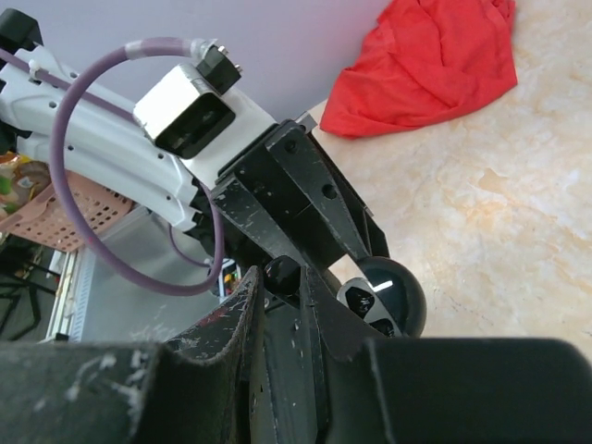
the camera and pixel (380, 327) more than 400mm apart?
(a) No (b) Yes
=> (a) No
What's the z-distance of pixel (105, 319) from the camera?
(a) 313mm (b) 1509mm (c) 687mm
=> (c) 687mm
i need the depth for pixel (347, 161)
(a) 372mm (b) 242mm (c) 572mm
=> (c) 572mm
